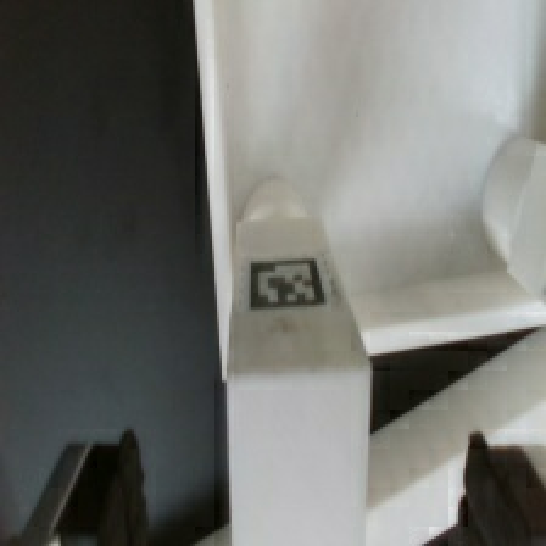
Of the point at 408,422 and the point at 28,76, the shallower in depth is the point at 28,76.
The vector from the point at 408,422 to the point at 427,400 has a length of 1.3 centimetres.
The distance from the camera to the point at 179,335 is 19.0 centimetres.
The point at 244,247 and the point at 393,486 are 10.5 centimetres apart.
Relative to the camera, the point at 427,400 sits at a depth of 20.3 centimetres.
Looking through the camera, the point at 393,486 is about 18.1 centimetres away.
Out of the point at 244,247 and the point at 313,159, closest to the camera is the point at 244,247.
